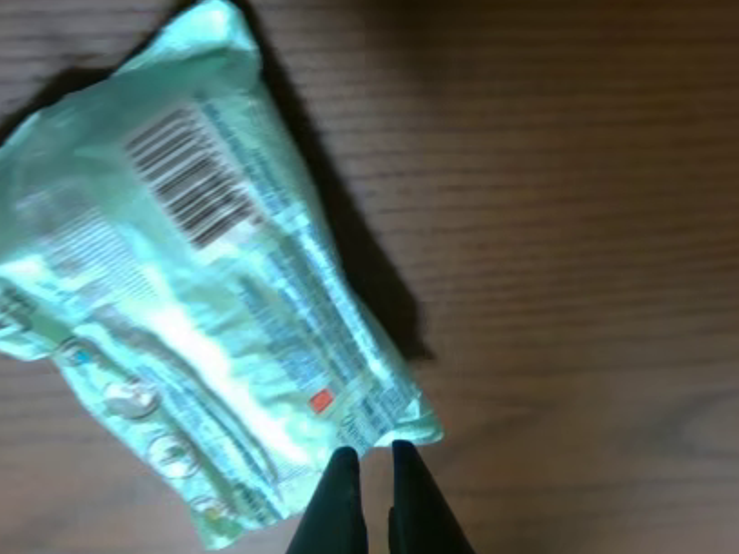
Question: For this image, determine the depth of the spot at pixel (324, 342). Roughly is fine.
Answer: Close to 5in.

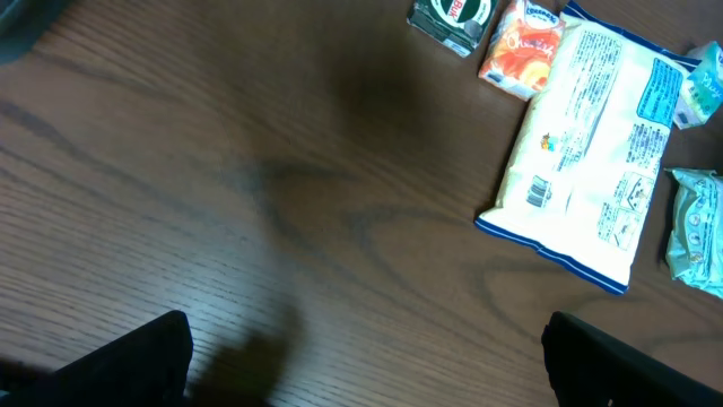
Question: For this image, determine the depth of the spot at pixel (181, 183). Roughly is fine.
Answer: Close to 10in.

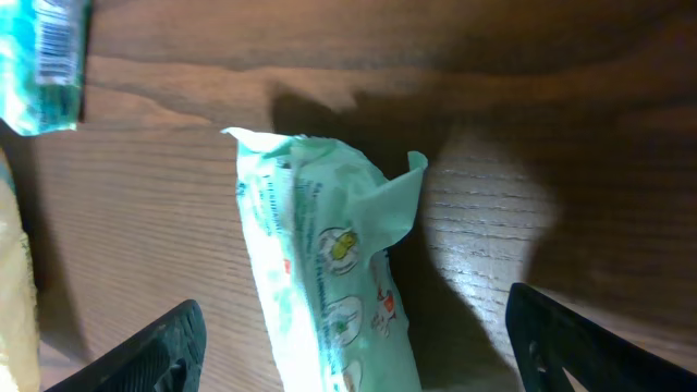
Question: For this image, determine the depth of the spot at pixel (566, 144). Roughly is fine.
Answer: Close to 4in.

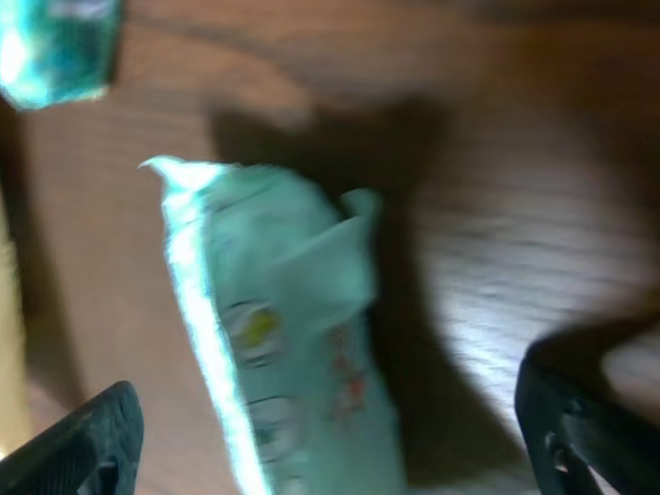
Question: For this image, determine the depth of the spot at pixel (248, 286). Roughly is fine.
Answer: Close to 3in.

